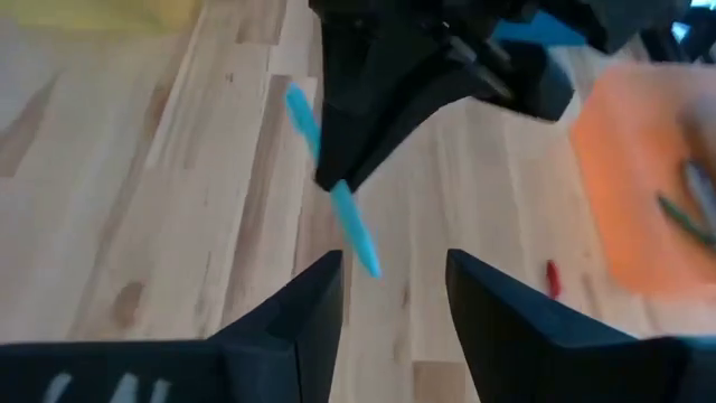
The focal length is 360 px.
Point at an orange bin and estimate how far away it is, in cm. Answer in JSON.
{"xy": [644, 124], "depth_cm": 34.7}
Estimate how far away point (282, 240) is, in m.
0.276
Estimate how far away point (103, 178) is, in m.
0.287
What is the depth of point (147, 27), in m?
0.359
